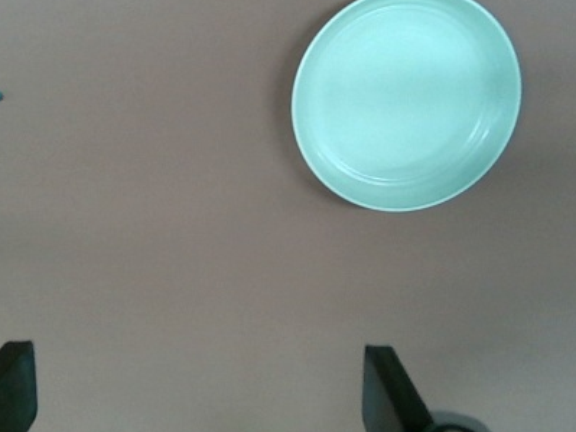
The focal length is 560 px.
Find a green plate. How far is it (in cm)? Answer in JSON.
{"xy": [406, 90], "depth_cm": 49.9}
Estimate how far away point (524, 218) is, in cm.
54.2
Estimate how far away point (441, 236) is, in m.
0.546
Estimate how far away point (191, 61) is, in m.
0.491
